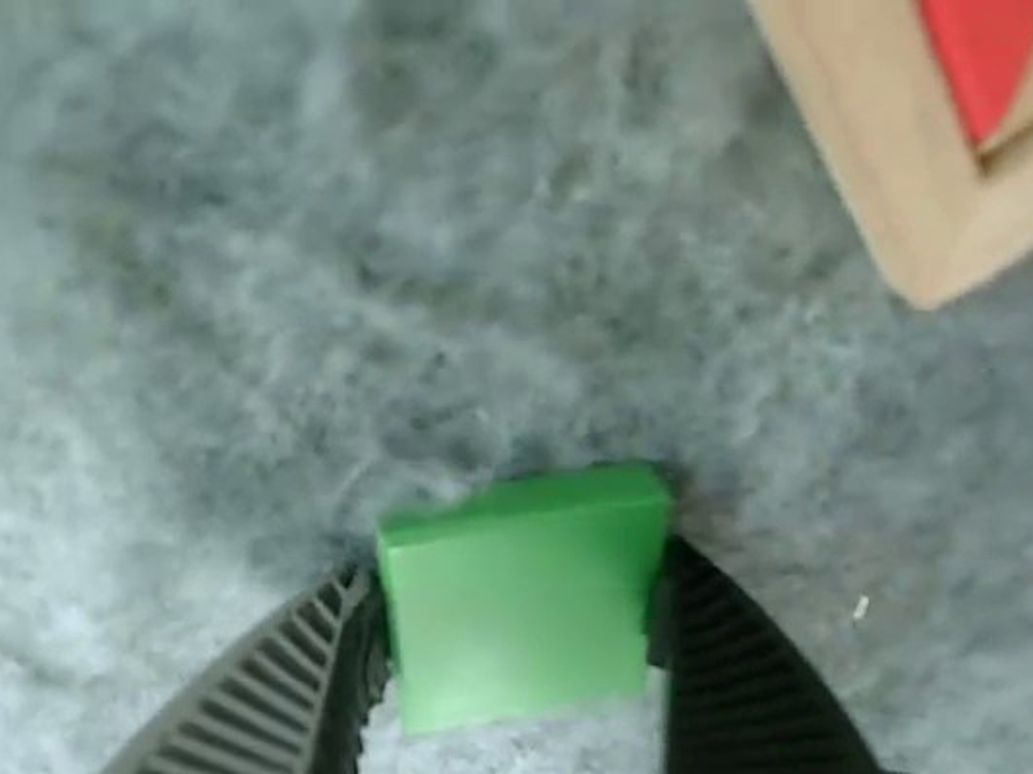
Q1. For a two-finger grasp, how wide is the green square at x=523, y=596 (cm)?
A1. 4 cm

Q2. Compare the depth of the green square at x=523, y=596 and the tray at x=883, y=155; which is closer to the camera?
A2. the tray

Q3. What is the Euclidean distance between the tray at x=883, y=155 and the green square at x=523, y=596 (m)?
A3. 0.06 m

